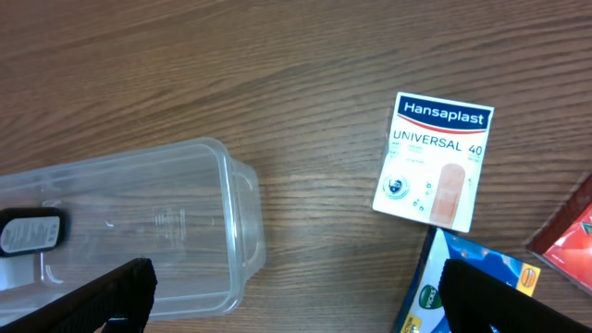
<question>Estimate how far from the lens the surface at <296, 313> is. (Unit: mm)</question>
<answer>300 mm</answer>
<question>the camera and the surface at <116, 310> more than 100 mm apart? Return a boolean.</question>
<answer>False</answer>
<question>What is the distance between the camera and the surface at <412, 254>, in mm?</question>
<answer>282 mm</answer>
